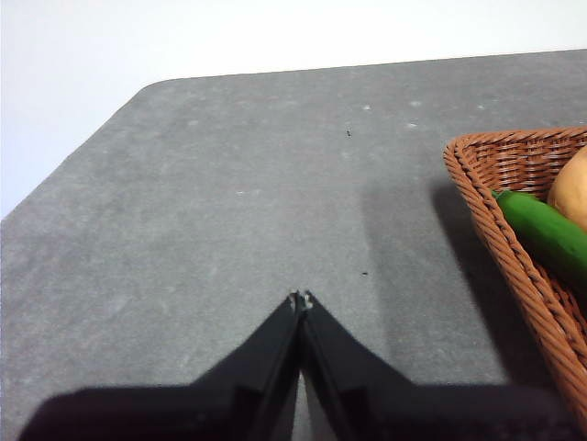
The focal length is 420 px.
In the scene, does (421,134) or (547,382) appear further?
(421,134)

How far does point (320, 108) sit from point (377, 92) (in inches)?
3.82

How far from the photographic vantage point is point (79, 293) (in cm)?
31.3

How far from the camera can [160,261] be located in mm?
335

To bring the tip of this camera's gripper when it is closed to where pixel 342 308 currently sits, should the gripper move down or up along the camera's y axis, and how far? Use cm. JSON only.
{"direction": "down", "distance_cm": 3.2}

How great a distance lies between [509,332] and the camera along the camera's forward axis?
25.4 cm

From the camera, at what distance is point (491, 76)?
622 millimetres

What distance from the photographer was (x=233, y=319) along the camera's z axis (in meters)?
0.280

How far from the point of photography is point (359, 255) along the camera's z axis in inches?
12.67

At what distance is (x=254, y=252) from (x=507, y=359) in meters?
0.190

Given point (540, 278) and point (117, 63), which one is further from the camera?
point (117, 63)

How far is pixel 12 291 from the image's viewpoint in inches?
12.62

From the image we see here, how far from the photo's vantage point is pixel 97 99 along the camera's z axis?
29.51 inches

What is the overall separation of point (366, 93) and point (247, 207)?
0.317 meters

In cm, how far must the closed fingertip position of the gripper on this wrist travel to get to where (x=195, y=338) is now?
16.0

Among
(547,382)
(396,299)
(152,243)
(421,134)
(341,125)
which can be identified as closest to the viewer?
(547,382)

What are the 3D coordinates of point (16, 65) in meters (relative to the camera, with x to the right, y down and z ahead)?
(-0.486, -0.266, 0.712)

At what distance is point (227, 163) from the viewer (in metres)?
0.466

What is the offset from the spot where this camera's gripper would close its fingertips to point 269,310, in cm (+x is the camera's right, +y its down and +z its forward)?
(-2.1, 3.4, 15.1)

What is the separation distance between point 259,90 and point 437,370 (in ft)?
1.768

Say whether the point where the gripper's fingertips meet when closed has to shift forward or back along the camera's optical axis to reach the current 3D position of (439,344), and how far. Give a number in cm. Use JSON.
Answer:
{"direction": "forward", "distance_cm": 11.8}

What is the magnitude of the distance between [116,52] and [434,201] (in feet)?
1.991

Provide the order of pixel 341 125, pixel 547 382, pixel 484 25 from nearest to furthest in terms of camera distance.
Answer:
pixel 547 382, pixel 341 125, pixel 484 25

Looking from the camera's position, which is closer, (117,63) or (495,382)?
(495,382)

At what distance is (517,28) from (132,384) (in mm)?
756

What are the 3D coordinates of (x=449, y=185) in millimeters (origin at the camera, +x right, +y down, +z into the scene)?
(140, -34, 392)

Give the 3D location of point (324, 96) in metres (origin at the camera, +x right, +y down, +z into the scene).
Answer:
(0.035, -0.186, 0.619)
